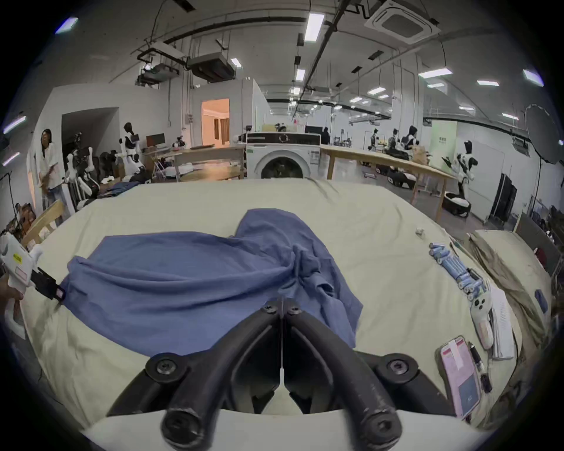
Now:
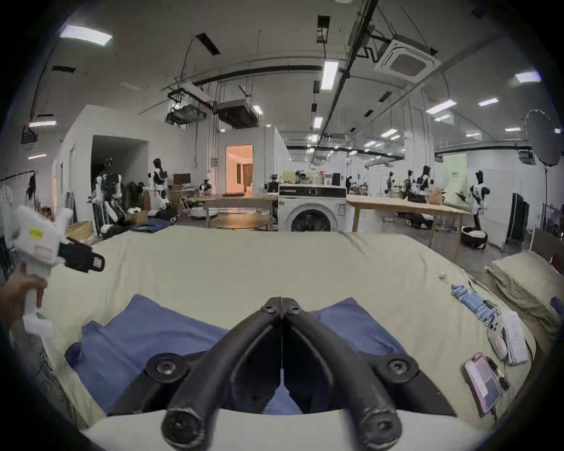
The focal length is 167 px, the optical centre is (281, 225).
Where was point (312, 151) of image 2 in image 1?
[294, 104]
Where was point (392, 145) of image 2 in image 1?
[380, 103]
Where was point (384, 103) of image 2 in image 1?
[373, 61]
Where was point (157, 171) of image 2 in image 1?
[128, 135]
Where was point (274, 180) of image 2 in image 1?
[248, 131]
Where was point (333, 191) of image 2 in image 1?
[306, 138]
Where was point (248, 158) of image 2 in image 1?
[225, 112]
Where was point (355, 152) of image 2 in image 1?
[340, 108]
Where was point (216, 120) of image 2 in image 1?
[190, 76]
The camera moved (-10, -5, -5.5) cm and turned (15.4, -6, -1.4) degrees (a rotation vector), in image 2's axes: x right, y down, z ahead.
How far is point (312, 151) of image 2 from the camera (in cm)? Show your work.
Same point in image 1: (294, 104)
Lens distortion: too large to triangulate
Depth: about 764.2 cm
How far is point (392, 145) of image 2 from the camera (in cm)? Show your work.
Same point in image 1: (380, 103)
Lens distortion: too large to triangulate
Depth: about 662.1 cm
